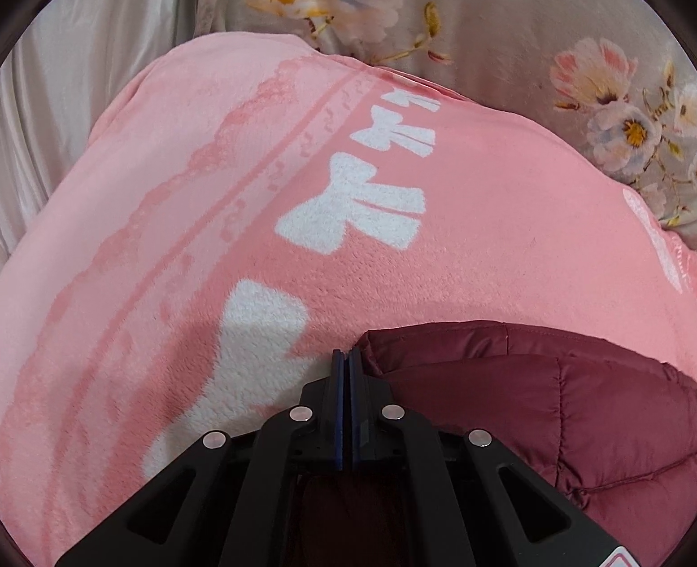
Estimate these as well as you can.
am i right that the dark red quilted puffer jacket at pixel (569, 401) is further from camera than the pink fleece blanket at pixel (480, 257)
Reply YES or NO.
NO

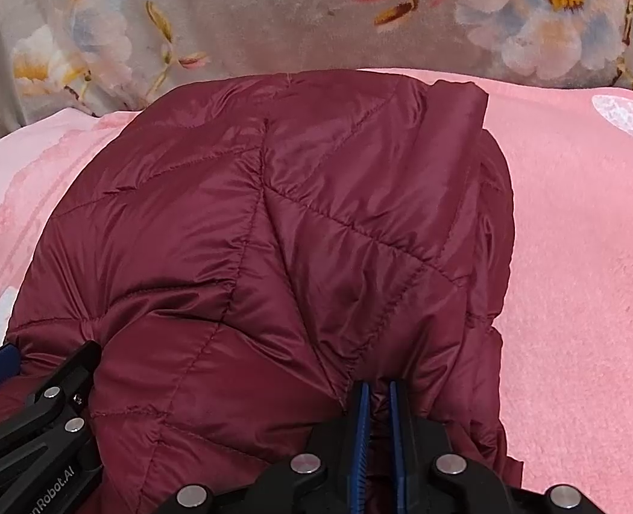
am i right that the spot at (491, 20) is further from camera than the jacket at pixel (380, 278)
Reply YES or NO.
YES

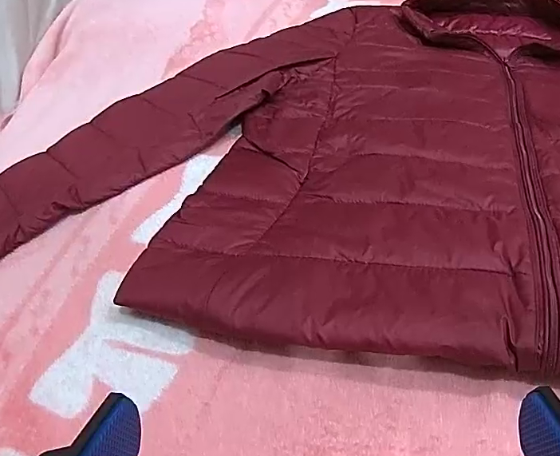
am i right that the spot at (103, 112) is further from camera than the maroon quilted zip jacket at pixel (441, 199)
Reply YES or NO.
YES

